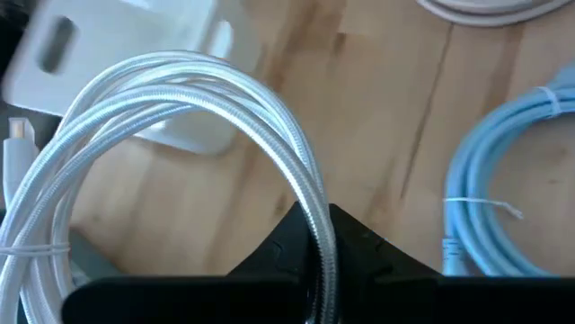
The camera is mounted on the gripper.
Of the surface at 386,217 and the surface at 26,244, is the latter farther from the camera?
Answer:
No
Let me know the depth of the surface at 458,274.
Answer:
16.9 centimeters.
Can you tell how far the surface at 88,214 is from the camera?
Answer:
The surface at 88,214 sits about 30.0 centimeters away.
distance from camera to the surface at 28,195?
Answer:
11.2 centimeters, roughly.
how far is the surface at 88,214 from the surface at 542,103 in real life
Answer:
I'd say 39.3 centimeters.
Is distance camera to the surface at 64,229 smaller than 6.6 centimeters?
Answer:
No
Camera-to-surface at 542,103 range?
Answer:
Roughly 17.2 centimeters from the viewpoint.
